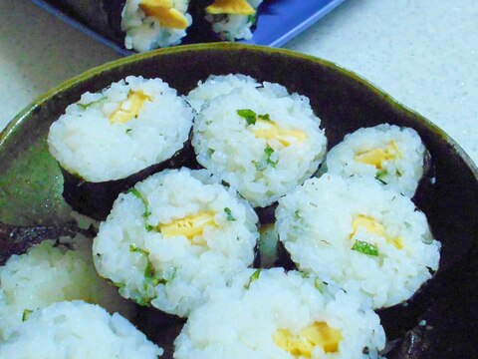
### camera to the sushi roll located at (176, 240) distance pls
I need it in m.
about 0.265 metres

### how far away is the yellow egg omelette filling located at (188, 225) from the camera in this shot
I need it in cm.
about 26.9 centimetres

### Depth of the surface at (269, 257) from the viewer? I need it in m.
about 0.285 metres

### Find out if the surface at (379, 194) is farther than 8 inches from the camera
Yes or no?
yes

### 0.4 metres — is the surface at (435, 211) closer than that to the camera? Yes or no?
yes

